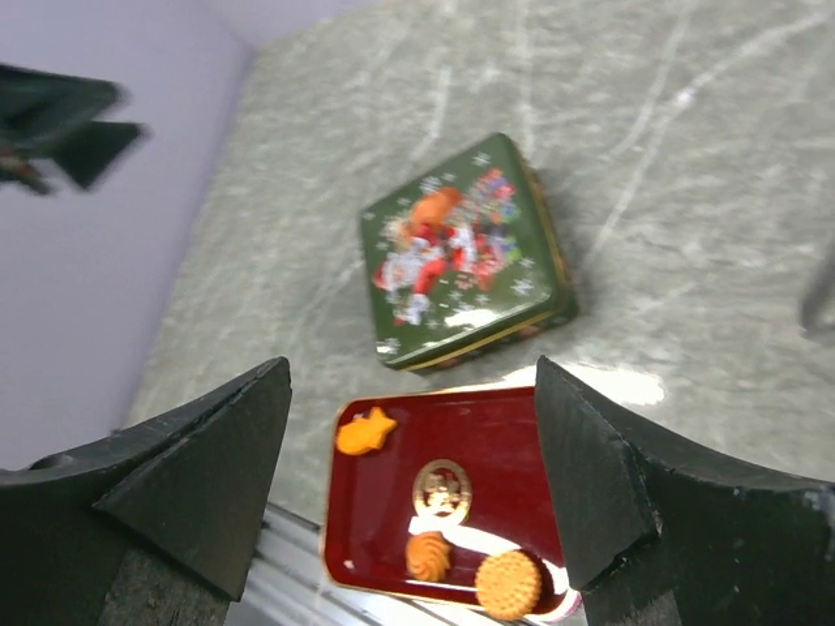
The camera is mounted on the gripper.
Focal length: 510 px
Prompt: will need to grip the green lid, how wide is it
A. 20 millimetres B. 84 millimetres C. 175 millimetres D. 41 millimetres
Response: C

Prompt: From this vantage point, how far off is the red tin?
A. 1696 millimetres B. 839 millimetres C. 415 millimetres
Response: C

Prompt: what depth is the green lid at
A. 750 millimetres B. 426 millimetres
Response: B

